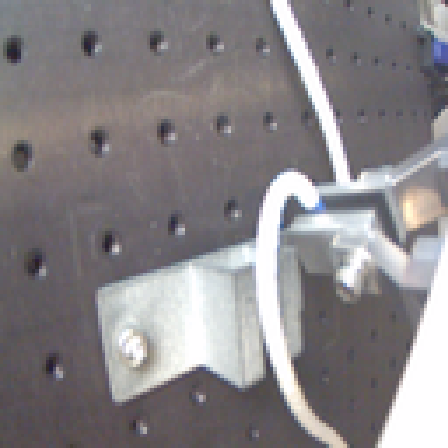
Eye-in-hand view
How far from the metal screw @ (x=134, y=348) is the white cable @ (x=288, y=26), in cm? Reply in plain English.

It comes to 11.8 cm.

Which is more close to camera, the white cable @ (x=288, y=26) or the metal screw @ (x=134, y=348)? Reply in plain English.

That would be the metal screw.

